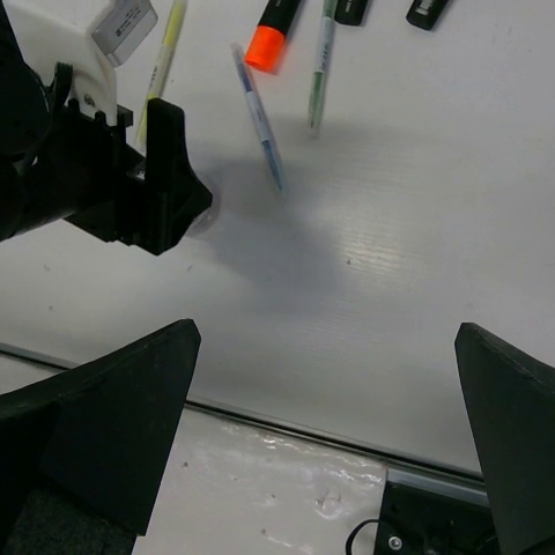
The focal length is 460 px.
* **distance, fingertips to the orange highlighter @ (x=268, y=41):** 324 mm
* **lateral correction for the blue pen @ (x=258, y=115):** left
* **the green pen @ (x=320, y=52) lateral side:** left
